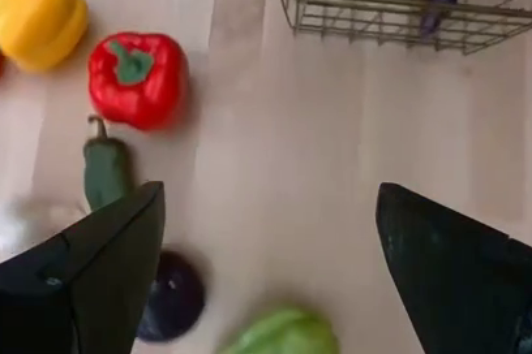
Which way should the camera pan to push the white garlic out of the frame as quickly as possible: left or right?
right

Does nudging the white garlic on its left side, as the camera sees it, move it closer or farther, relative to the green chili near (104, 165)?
closer

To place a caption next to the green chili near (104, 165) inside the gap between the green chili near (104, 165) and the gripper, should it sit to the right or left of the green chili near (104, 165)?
right

